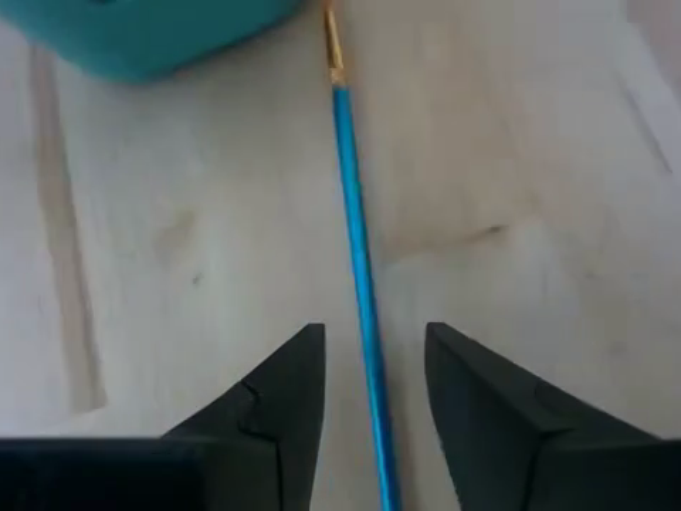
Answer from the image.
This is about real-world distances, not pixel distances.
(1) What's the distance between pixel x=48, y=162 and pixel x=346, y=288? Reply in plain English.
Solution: The direct distance between pixel x=48, y=162 and pixel x=346, y=288 works out to 4.2 in.
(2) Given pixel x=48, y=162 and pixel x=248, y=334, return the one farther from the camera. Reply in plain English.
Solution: Looking at pixel x=48, y=162 and pixel x=248, y=334, the one further back is pixel x=48, y=162.
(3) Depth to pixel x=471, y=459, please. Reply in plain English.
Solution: By my estimate, pixel x=471, y=459 is 3.2 in from the camera.
